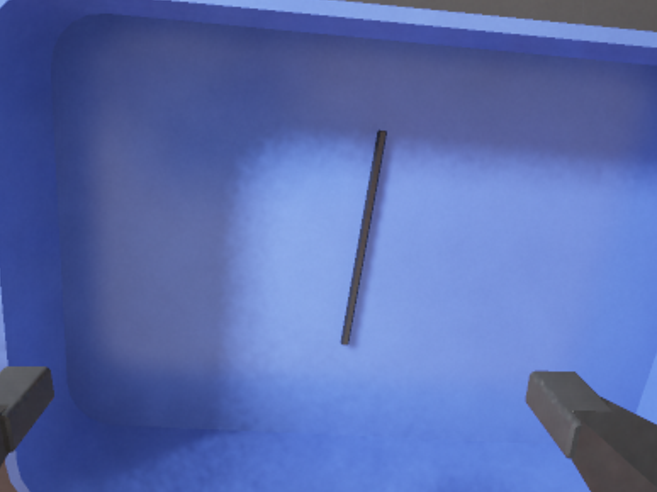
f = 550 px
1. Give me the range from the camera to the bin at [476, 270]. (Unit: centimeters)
21.6 cm
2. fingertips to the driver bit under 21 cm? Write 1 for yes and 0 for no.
1
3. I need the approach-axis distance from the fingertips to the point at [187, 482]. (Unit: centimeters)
7.3 cm
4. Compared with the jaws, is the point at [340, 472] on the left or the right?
right
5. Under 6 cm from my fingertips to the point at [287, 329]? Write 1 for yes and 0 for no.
0
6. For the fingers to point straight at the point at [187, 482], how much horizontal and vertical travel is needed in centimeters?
left 3.7 cm; down 8.5 cm
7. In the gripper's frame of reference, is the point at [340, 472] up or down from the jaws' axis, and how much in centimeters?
down 8.9 cm
